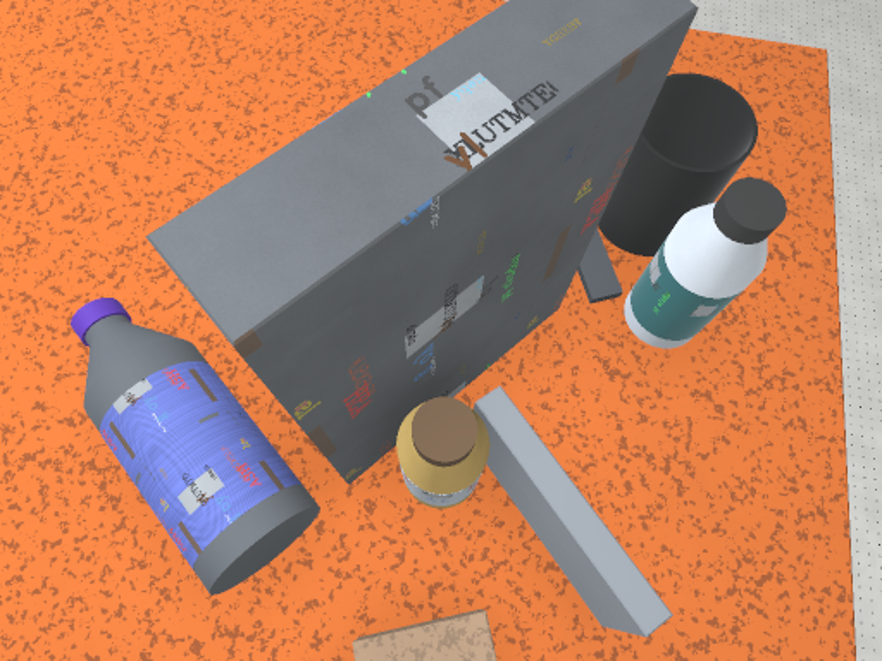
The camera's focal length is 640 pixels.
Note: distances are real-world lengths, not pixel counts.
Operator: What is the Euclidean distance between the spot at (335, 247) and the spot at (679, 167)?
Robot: 10.0 in
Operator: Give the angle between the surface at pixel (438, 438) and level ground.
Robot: 0°
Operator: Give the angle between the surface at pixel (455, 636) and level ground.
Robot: 0°
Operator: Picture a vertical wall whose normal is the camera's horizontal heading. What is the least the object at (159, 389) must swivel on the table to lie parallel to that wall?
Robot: 49°
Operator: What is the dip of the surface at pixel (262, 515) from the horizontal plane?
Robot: 21°
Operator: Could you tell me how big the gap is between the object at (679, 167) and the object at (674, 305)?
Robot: 0.7 in
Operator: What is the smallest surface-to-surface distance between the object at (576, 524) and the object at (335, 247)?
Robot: 1.0 in
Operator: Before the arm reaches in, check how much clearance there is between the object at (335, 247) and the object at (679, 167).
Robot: 2.5 in
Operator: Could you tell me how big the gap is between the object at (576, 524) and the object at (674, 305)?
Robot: 4.6 in
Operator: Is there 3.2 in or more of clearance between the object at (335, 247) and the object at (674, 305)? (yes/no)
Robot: No
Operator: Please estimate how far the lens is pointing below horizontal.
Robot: 68°
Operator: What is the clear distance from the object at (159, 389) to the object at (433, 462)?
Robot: 1.9 in
